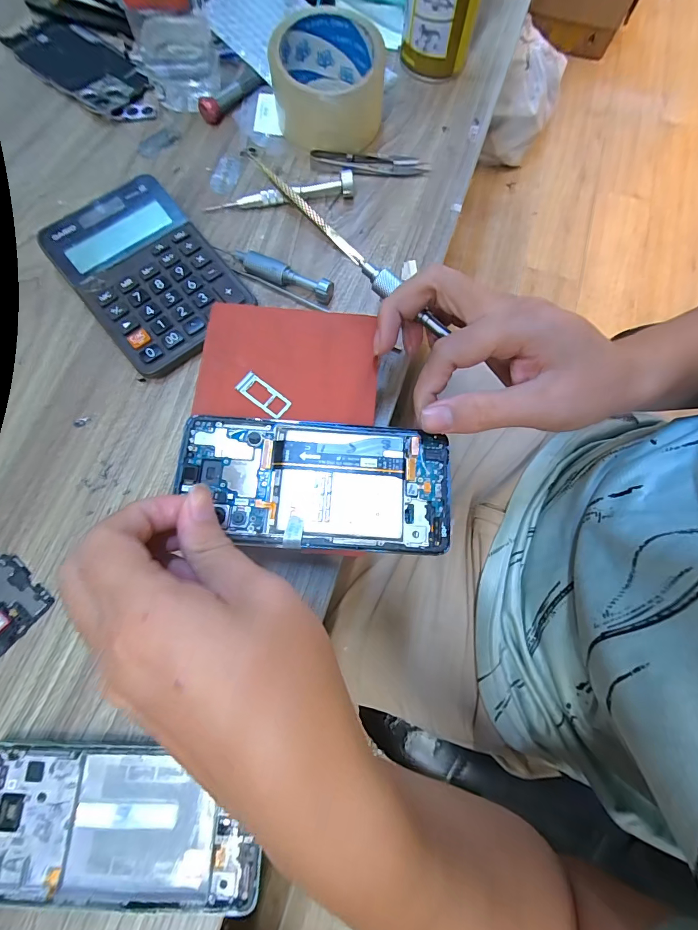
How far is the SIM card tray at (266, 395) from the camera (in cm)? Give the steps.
Opposite edges: (241, 379), (285, 413)
Physical span parallel to the image plane ≈ 3.5 cm
Apparent span = sqrt((285 - 241)^2 + (413 - 379)^2) = 56 px
Focal length ≈ 380 px
Depth = focal length * physical span / apparent span = 380 * 3.5 / 56 = 23.8 cm
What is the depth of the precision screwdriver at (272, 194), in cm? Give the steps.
Opposite edges: (207, 208), (354, 191)
Physical span parallel to the image plane ≈ 12.7 cm
Apparent span = sqrt((354 - 207)^2 + (208 - 191)^2) = 148 px
Depth = focal length * physical span / apparent span = 380 * 12.7 / 148 = 32.6 cm
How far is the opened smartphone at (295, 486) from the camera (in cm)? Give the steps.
Opposite edges: (174, 479), (449, 498)
Physical span parallel to the image plane ≈ 16.2 cm
Apparent span = sqrt((449 - 174)^2 + (498 - 479)^2) = 276 px
Depth = focal length * physical span / apparent span = 380 * 16.2 / 276 = 22.3 cm
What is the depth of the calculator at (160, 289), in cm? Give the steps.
Opposite edges: (80, 208), (197, 354)
Physical span parallel to the image plane ≈ 14.5 cm
Apparent span = sqrt((197 - 80)^2 + (354 - 208)^2) = 187 px
Depth = focal length * physical span / apparent span = 380 * 14.5 / 187 = 29.5 cm
